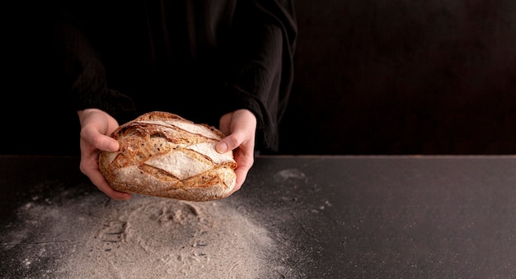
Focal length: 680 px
Tell me if the bread loaf located at (168, 159) is beyond 0.63 m from the camera.
Yes.
Camera distance of the point at (143, 135)?
Its depth is about 1.12 m.
Which one's nearer, the point at (433, 226) or the point at (488, 165)?
That's the point at (433, 226).
What's the distance from my viewpoint to the point at (63, 186)?
The camera is 1.34 m from the point at (63, 186).
